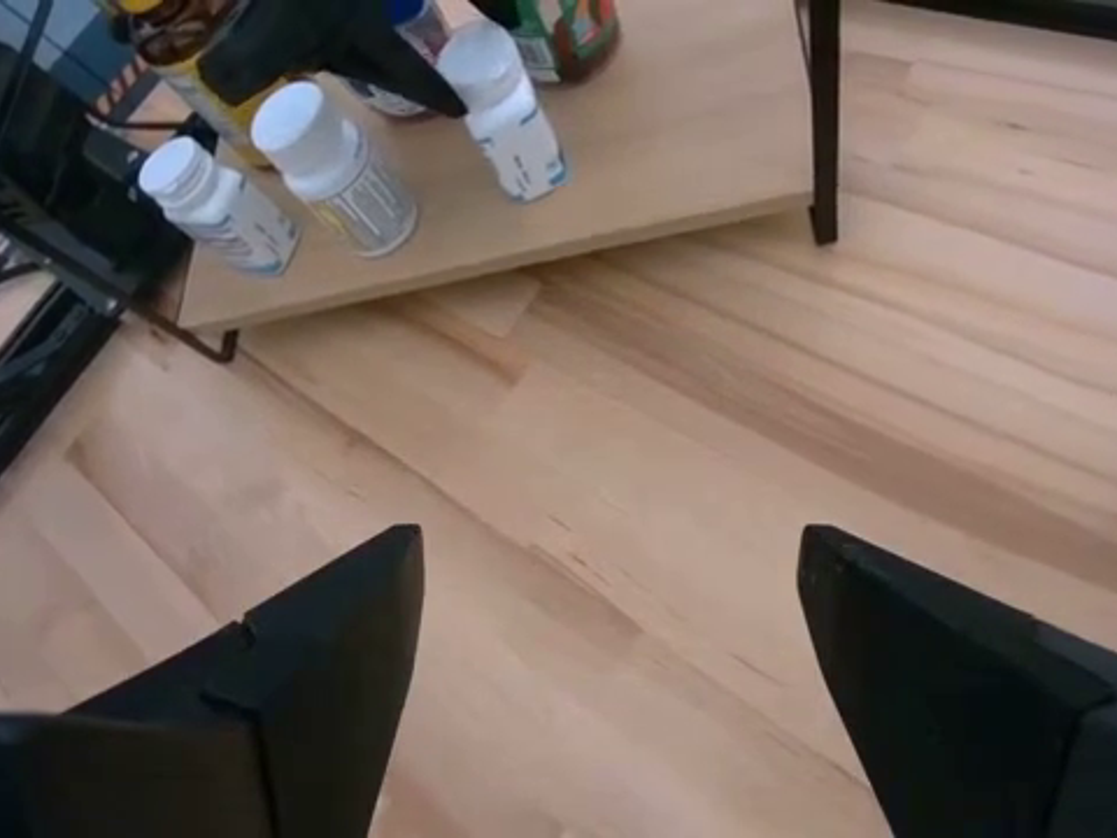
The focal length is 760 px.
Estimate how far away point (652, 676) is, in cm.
35.0
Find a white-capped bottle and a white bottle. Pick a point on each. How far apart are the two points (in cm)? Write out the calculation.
White-capped bottle: pixel (215, 206), depth ≈ 42.7 cm
White bottle: pixel (312, 143), depth ≈ 37.7 cm
Difference in the image plane ≈ 7.3 cm
Depth difference = 42.7 - 37.7 = 5.0 cm
Straight-line distance = √(difference in the image plane² + depth difference²) = √(7.3² + 5.0²) = 8.8 cm
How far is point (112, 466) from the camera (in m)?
0.529
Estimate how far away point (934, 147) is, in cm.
40.3
